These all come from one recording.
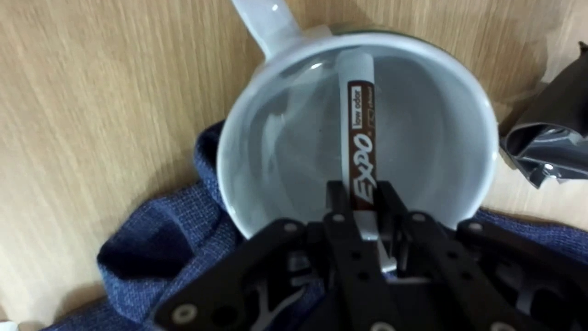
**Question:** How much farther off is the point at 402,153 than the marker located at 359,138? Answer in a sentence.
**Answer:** With the marker located at 359,138 set to zero depth, the point at 402,153 sits at 3 cm.

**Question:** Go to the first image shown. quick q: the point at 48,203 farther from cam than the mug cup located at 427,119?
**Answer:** Yes.

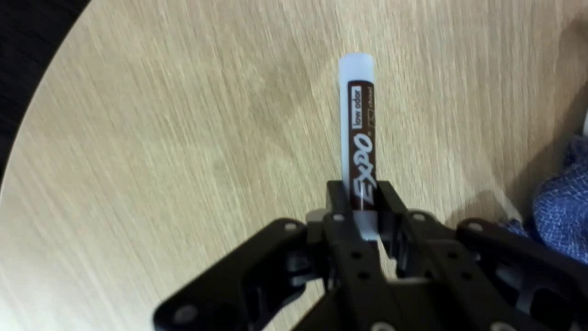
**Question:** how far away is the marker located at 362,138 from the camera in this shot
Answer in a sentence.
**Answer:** The distance from the camera to the marker located at 362,138 is 16 cm.

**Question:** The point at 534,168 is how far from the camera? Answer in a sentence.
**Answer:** By my estimate, the point at 534,168 is 21 cm from the camera.

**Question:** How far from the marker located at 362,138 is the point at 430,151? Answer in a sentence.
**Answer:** The direct distance between the point at 430,151 and the marker located at 362,138 works out to 7 cm.

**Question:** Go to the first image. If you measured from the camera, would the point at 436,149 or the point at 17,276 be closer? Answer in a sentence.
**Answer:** Of the two, the point at 436,149 and the point at 17,276, the one nearest the camera is the point at 436,149.

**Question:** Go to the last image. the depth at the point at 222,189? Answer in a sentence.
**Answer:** The camera sees the point at 222,189 at a depth of 23 cm.

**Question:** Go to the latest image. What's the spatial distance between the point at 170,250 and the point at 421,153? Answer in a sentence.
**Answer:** Measured in 3D, the distance from the point at 170,250 to the point at 421,153 is 19 cm.

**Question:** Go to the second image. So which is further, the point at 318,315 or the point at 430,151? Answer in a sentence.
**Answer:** Ranking the point at 318,315 and the point at 430,151 by depth, the farther comes out as the point at 430,151.

